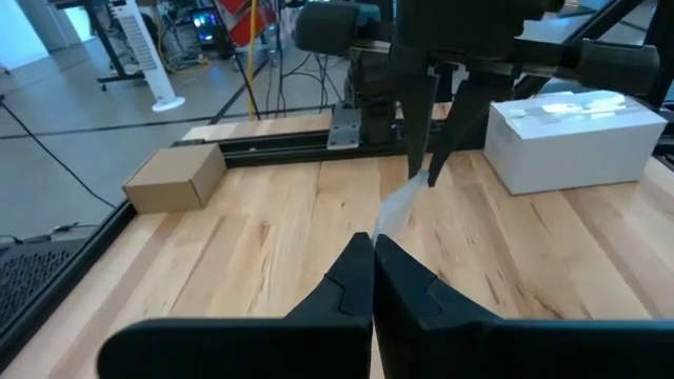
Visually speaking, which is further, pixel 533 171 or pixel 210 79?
pixel 210 79

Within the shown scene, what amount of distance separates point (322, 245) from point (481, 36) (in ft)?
0.918

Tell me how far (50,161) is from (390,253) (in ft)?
10.802

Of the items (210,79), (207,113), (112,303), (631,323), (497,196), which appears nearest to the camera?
(631,323)

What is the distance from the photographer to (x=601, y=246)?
0.343 metres

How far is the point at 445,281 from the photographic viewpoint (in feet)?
1.102

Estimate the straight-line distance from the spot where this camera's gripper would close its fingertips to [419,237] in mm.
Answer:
292

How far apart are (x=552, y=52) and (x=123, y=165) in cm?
267.0

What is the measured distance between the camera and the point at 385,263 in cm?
8.2

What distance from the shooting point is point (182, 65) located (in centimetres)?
417.5

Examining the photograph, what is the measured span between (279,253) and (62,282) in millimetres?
252

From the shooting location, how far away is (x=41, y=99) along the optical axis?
155.14 inches

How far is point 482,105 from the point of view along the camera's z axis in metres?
0.192

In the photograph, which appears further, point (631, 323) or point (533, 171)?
point (533, 171)

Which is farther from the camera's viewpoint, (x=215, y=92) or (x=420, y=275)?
(x=215, y=92)

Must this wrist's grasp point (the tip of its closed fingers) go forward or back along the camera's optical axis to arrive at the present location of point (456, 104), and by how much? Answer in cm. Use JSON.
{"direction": "forward", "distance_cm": 8.8}

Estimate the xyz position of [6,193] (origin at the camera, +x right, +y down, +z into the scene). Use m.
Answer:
(-2.194, 0.003, 2.224)

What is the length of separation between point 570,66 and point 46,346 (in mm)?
496

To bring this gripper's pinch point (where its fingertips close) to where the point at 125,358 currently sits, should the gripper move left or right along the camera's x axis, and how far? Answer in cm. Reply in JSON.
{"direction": "left", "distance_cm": 3.2}

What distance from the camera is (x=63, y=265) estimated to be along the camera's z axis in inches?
15.91

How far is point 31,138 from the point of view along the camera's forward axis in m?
2.966

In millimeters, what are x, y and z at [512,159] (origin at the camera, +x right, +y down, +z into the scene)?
(208, -40, 408)

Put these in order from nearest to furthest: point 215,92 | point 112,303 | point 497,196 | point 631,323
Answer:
point 631,323 < point 112,303 < point 497,196 < point 215,92

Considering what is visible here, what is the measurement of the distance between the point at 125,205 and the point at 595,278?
582 mm

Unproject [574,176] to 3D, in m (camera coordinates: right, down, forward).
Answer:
(0.281, -0.020, 0.405)

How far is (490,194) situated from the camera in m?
0.431

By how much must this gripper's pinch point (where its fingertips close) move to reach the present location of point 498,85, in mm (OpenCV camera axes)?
(77, -77, 75)
